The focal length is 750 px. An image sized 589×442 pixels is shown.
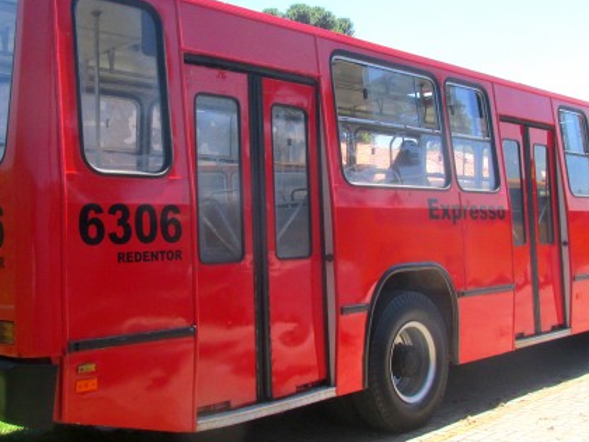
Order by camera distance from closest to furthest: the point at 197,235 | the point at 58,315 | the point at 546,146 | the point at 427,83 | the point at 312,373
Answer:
1. the point at 58,315
2. the point at 197,235
3. the point at 312,373
4. the point at 427,83
5. the point at 546,146

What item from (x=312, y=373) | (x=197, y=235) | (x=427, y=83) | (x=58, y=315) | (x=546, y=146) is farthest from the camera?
(x=546, y=146)

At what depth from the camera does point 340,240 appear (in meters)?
5.57

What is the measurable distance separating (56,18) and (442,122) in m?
3.87

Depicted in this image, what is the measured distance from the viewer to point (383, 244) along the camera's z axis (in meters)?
5.98

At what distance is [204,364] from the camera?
462 cm

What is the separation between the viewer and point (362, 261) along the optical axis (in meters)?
5.77

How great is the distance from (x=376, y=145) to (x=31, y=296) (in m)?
3.23

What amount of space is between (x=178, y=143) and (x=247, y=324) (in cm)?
129

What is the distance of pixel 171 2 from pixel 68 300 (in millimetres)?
1962

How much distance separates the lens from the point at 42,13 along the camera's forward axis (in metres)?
4.05

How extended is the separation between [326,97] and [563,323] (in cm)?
441

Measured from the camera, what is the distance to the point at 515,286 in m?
7.57

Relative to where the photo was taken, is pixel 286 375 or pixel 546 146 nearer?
pixel 286 375

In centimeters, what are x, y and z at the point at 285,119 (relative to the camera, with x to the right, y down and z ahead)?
(-7, -72, 539)

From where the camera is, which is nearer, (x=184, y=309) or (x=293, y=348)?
(x=184, y=309)

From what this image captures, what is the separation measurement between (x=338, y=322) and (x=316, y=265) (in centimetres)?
44

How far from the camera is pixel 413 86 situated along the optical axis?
6675 mm

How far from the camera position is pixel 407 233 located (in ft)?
20.5

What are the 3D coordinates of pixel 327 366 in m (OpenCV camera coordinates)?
(0.24, 1.06, 5.47)

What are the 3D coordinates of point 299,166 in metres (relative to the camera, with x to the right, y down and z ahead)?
(0.04, -0.40, 5.48)

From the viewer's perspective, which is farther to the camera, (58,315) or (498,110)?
(498,110)

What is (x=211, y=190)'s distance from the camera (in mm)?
4797
